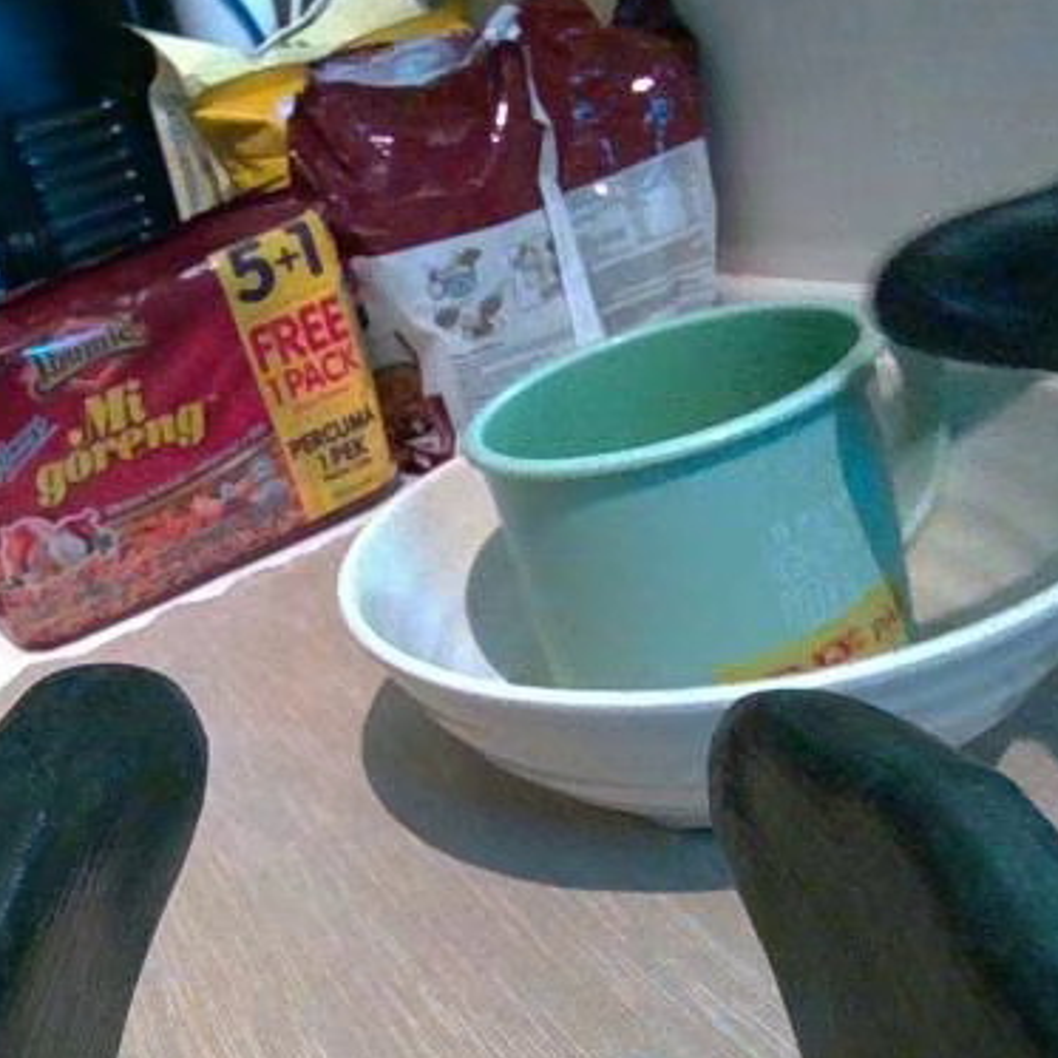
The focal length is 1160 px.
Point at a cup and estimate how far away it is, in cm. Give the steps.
Pixel: (685, 475)
Edge pixels: (510, 549), (885, 460)
Size in the image = sqrt((885 - 510)^2 + (549 - 460)^2) = 385 px
Actual size ≈ 7.3 cm
Depth = focal length * actual size / size in the image = 1160 * 7.3 / 385 = 22.0 cm
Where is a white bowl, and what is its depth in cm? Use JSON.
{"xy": [1050, 492], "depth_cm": 23.2}
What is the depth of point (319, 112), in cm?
44.8
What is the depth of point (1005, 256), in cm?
17.1
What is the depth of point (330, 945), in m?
0.248
